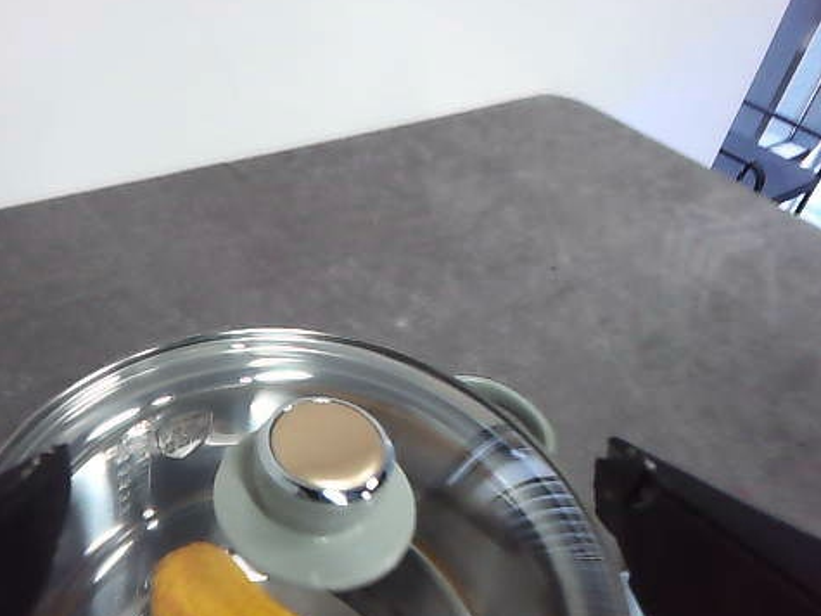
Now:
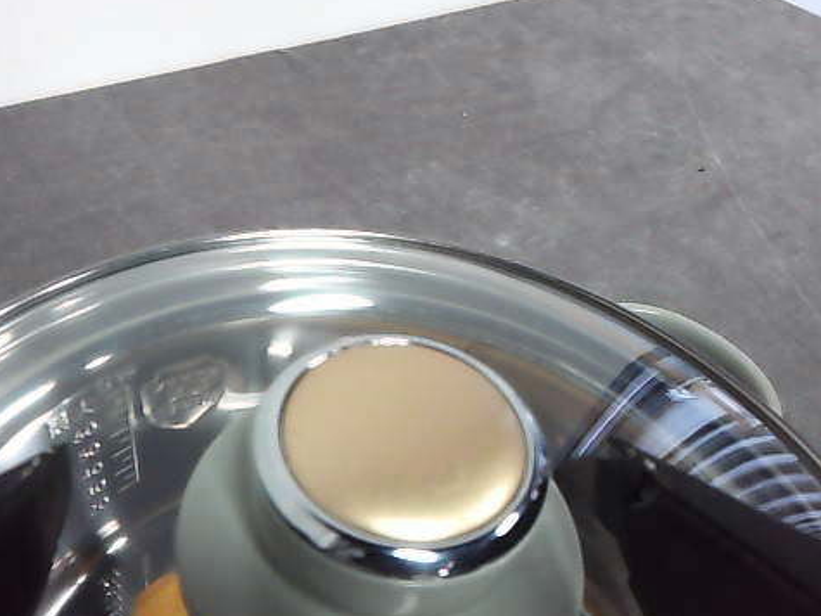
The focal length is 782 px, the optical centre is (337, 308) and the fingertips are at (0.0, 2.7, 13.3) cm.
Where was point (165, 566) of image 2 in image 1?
[179, 541]
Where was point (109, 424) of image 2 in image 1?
[138, 453]
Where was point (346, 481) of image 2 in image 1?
[301, 465]
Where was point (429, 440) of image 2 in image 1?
[339, 447]
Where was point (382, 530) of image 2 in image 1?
[318, 484]
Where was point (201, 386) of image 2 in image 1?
[195, 430]
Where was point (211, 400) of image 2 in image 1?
[200, 439]
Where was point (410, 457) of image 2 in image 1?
[330, 455]
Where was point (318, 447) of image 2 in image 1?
[288, 451]
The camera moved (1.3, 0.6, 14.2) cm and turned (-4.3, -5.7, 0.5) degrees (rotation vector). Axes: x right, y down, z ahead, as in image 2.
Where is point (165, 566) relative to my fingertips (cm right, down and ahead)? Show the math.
Same point in image 1: (179, 541)
Lens distortion: small
Corrected for the turn = (179, 541) rotated by (4.3, 5.7, -0.5) degrees = (263, 476)
Parallax in x = 263 − 165 = 98 px
Pixels from centre = 263 − 337 = -74 px
Depth = (focal length × move right − pixels from centre × move ahead) / parallax = (782 × 1.3 − (-74) × 14.2) / 98 = (1016.6 − (-1050.8)) / 98 = 2067.4 / 98 = 21.1 cm
Right of the camera = (x − centre x) × depth / focal length = (165 − 337) × 21.1 / 782 = -4.6 cm
Down from the camera = (y − centre y) × depth / focal length = (566 − 308) × 21.1 / 782 = 7.0 cm
Offset = (right, down, depth) − fingertips = (-4.6, 7.0, 21.1) − (0.0, 2.7, 13.3) = (-4.6, 4.3, 7.8) cm
Between the fingers? no
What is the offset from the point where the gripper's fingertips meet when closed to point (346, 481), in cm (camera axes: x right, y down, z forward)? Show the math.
Same point in image 1: (301, 465)
Lens distortion: small
Corrected for the turn = (301, 465) rotated by (4.3, 5.7, -0.5) degrees = (380, 405)
Parallax in y = 405 − 481 = -76 px
Pixels from centre = 405 − 308 = 97 px
Depth = (focal length × move down − pixels from centre × move ahead) / parallax = (782 × 0.6 − 97 × 14.2) / (-76) = (469.2 − 1377.4) / (-76) = -908.2 / (-76) = 12.0 cm
Right of the camera = (x − centre x) × depth / focal length = (346 − 337) × 12.0 / 782 = 0.1 cm
Down from the camera = (y − centre y) × depth / focal length = (481 − 308) × 12.0 / 782 = 2.7 cm
Offset = (right, down, depth) − fingertips = (0.1, 2.7, 12.0) − (0.0, 2.7, 13.3) = (0.1, 0.0, -1.3) cm
Between the fingers? yes
